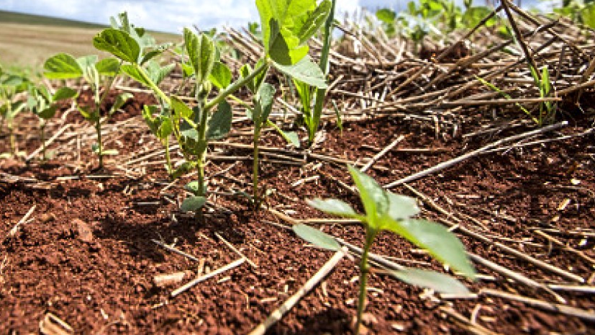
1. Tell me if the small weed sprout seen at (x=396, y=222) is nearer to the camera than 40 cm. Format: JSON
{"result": true}
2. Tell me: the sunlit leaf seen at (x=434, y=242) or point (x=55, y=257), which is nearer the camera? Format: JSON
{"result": "sunlit leaf seen at (x=434, y=242)"}
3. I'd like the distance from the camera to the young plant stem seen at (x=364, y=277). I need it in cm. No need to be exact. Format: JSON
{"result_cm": 21}
